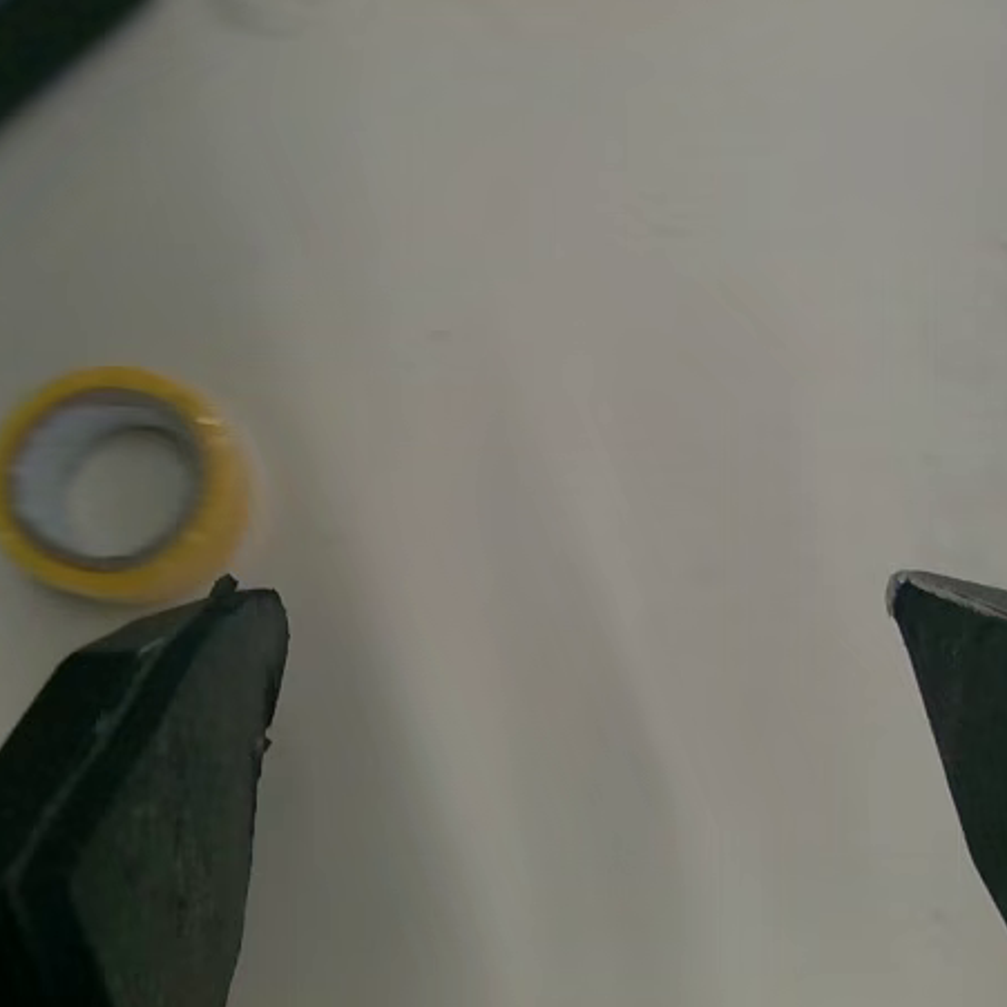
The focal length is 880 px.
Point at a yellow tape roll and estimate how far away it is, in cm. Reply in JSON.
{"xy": [54, 429], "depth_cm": 17.7}
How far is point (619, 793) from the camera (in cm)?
17.2
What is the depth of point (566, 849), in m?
0.169
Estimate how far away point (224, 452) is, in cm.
17.6
